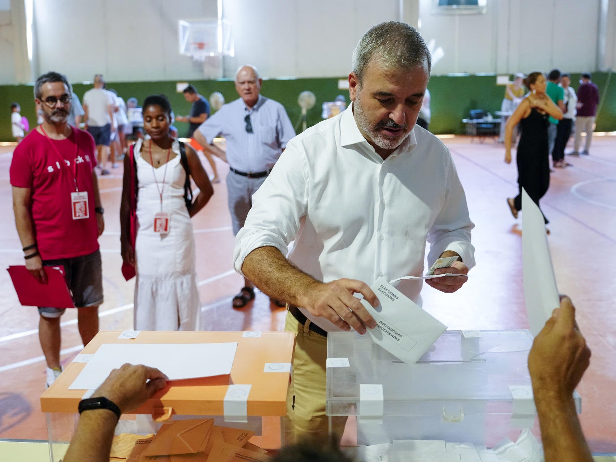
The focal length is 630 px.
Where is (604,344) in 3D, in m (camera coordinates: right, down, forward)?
(2.22, 0.85, 4.74)

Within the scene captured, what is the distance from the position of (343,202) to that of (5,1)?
2326cm

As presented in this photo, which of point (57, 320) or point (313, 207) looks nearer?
point (313, 207)

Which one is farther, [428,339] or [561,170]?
[561,170]

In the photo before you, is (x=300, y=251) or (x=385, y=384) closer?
(x=385, y=384)

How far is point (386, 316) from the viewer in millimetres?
1706

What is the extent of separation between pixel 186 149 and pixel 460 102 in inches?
732

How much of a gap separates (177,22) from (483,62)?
1057 centimetres

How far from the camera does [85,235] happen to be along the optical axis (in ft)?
13.2

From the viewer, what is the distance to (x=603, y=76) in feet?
69.3

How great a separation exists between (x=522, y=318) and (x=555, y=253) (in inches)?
88.4

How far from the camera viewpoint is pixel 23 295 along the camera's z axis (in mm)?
3880

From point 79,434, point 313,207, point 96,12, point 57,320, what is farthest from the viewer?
point 96,12

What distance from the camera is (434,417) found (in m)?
1.55

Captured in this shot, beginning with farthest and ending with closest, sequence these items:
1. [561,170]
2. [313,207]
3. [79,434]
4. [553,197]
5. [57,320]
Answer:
[561,170]
[553,197]
[57,320]
[313,207]
[79,434]

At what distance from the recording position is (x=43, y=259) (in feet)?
12.9

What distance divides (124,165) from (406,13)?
18.2 meters

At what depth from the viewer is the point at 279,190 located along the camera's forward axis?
2184 mm

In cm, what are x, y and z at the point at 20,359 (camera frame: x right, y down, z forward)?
(-213, 95, 463)

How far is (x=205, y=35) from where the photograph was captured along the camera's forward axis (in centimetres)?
2054

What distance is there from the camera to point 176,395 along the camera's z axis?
169 cm

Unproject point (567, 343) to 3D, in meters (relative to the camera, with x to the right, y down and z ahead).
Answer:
(0.49, 0.21, 1.20)

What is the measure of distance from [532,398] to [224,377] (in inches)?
32.3
